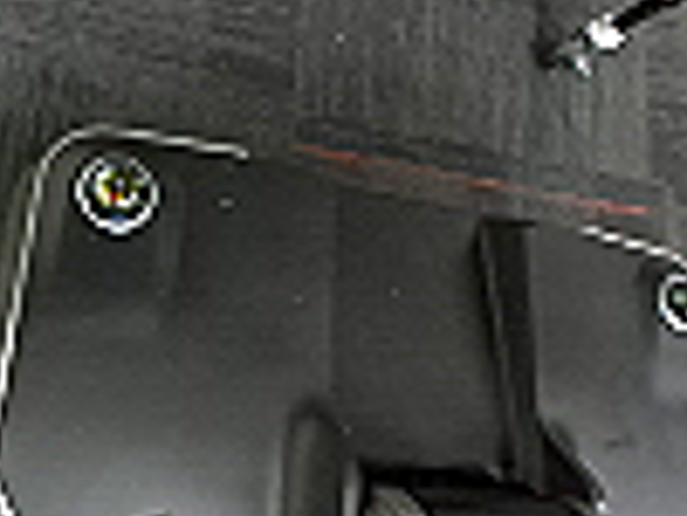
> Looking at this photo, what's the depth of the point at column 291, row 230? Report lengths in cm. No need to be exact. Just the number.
48
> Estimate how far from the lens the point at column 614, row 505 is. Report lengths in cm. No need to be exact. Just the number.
54
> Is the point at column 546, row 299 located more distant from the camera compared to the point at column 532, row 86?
No
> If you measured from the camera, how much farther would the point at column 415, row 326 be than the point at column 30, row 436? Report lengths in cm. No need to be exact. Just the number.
19
